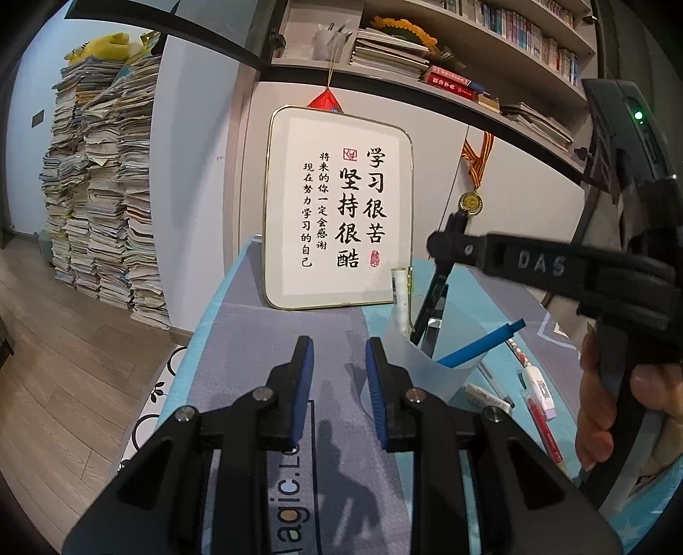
farthest of the spot at pixel (207, 163) and the spot at pixel (366, 227) - the spot at pixel (207, 163)
viewer distance to the spot at pixel (194, 94) - 40.4 cm
camera depth of the spot at pixel (453, 196) - 60.6 cm
